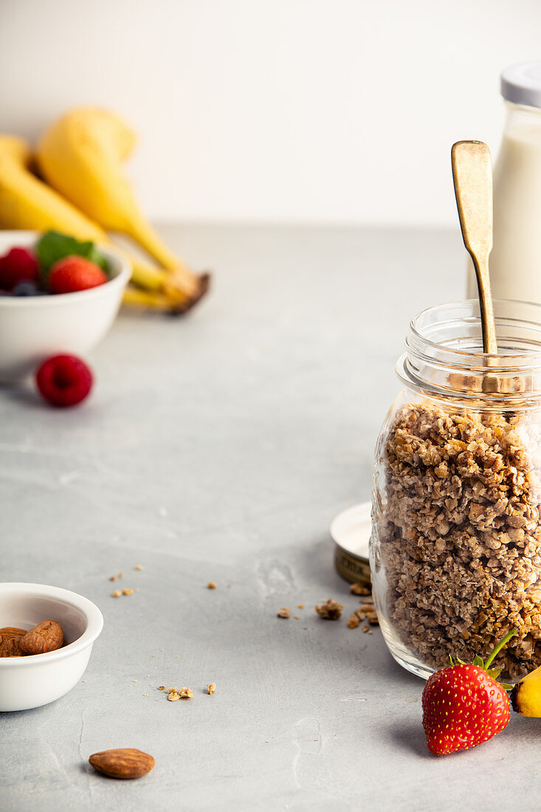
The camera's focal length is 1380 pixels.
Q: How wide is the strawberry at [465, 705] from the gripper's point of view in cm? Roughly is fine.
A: 3
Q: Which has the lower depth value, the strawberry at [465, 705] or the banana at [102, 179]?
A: strawberry
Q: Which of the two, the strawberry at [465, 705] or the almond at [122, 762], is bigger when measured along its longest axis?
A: strawberry
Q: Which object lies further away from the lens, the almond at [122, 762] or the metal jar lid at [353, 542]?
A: metal jar lid
